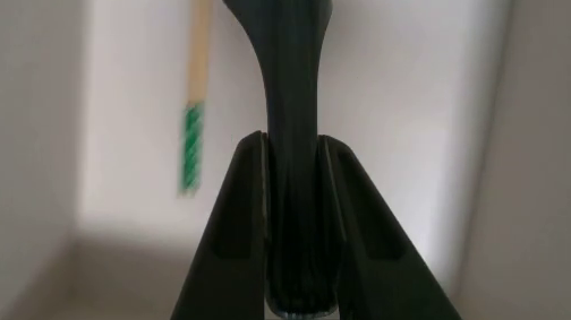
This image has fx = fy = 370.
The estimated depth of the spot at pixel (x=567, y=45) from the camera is 206 millimeters.
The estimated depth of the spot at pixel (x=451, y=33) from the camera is 281 millimeters.
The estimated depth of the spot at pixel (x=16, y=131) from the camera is 234 millimeters.
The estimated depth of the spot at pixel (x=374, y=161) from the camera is 300 millimeters.
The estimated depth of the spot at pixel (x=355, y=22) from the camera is 282 millimeters.
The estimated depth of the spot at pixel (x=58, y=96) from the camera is 269 millimeters.
